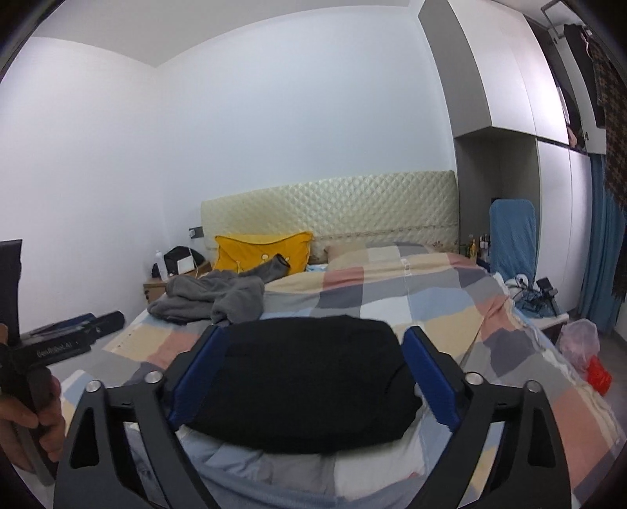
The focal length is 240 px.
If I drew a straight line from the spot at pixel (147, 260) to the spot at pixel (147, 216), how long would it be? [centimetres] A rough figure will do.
35 centimetres

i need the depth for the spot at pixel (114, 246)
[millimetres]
1215 millimetres

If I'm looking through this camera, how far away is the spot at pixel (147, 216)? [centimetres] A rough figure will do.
154 centimetres

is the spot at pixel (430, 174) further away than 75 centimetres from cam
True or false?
True

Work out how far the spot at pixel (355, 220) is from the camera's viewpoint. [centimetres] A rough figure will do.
142 centimetres

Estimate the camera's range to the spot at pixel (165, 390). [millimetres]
69 millimetres

